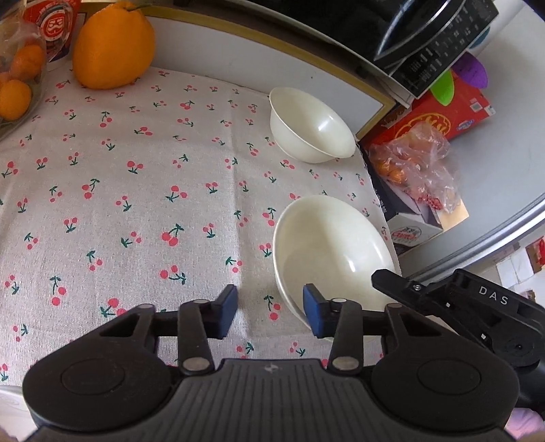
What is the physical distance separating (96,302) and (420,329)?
0.17 meters

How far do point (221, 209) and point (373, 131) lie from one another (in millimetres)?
530

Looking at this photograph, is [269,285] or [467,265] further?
[467,265]

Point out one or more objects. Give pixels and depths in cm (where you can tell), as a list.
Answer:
- big orange fruit (112,47): 14.9 cm
- large white bowl (335,252): 21.3 cm
- microwave (426,34)
- smaller white bowl (311,127): 29.6 cm

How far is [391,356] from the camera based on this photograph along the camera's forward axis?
0.06 meters

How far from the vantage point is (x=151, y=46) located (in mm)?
189

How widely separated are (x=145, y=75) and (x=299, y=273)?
0.28 metres

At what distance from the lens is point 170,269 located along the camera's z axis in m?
0.16

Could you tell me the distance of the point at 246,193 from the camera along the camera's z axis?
21.5 centimetres

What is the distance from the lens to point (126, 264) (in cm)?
14.3

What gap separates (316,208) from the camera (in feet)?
0.64

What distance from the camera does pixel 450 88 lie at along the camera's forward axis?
0.31 metres

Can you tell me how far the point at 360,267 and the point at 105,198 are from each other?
0.687ft

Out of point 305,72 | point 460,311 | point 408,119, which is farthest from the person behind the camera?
point 408,119

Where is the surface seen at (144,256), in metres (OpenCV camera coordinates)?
(-0.082, 0.017, 0.151)

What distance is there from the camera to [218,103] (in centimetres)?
26.0

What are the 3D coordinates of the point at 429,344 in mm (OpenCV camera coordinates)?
(49, 35, 60)

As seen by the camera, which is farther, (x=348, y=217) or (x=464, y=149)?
(x=464, y=149)
